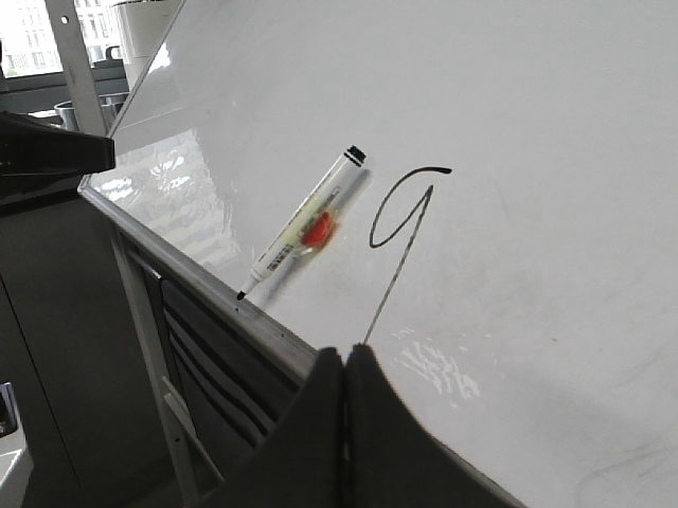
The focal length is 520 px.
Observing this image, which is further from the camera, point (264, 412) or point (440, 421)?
point (264, 412)

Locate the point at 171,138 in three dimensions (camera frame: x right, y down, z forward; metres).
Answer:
(-0.212, -0.129, 0.641)

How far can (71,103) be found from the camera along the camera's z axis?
802 mm

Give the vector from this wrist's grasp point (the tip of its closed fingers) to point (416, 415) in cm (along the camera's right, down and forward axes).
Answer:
(3.7, 5.7, 15.2)

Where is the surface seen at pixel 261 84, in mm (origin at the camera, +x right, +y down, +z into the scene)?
(-84, -162, 532)

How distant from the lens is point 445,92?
0.346m

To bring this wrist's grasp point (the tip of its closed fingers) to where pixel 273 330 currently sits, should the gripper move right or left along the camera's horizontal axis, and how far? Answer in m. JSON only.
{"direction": "left", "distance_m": 0.050}

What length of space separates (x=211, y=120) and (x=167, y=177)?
3.37 inches

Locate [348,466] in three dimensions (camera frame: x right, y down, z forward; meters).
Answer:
(0.001, 0.037, 0.087)

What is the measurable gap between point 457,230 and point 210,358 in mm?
313

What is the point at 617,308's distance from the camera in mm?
227

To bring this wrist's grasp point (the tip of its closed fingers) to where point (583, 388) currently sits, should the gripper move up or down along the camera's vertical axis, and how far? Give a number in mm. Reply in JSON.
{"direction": "down", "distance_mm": 30}

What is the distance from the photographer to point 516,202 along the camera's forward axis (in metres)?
0.279

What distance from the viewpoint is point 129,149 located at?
28.45 inches

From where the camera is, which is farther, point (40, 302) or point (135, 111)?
point (40, 302)

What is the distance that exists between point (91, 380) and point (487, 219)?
1.110 m

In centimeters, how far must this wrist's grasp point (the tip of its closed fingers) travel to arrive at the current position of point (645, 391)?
15.2

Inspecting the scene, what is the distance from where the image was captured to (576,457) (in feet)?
0.704

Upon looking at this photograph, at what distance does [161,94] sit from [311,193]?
455 mm

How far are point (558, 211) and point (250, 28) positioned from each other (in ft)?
1.525

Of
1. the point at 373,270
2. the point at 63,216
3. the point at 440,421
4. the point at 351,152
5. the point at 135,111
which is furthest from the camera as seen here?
the point at 63,216

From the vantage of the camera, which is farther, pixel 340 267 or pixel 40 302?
pixel 40 302

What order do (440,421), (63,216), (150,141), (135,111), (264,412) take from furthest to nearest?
(63,216)
(135,111)
(150,141)
(264,412)
(440,421)

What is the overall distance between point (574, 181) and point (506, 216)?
3.7cm

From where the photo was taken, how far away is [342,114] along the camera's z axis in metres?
0.415

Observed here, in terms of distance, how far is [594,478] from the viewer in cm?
20.8

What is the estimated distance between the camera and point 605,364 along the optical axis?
0.725ft
